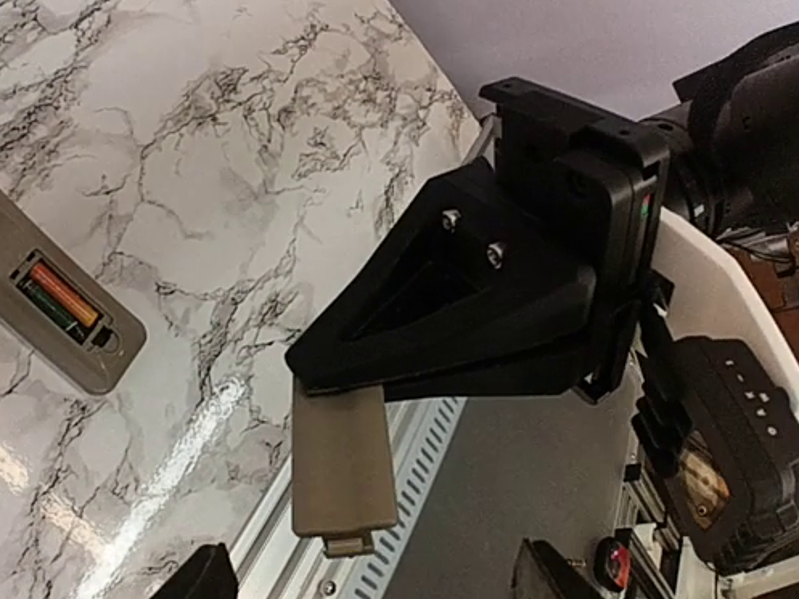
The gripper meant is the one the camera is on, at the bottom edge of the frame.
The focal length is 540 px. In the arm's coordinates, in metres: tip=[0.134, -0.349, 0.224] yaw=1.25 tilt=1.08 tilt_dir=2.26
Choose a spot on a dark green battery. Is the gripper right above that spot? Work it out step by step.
Dark green battery: at (28, 286)
Going straight down, the gripper lands at: (79, 521)
Offset right in the picture: about -0.049 m
Offset up in the picture: about 0.109 m
Picture right, in the arm's axes = (cos(yaw), sin(yaw)) = (cos(1.25), sin(1.25)) = (0.315, 0.949)
Picture up, in the arm's axes = (-sin(yaw), cos(yaw)) = (-0.949, 0.315)
Move = offset right * picture right + offset up * picture up = -0.049 * (0.315, 0.949) + 0.109 * (-0.949, 0.315) = (-0.119, -0.012) m
Target = tip + move = (0.134, -0.349) + (-0.119, -0.012) = (0.015, -0.361) m
Length of the move = sqrt((-0.119)^2 + (-0.012)^2) = 0.120 m
Lined up (within 0.02 m)? 0.120 >= 0.02, so no
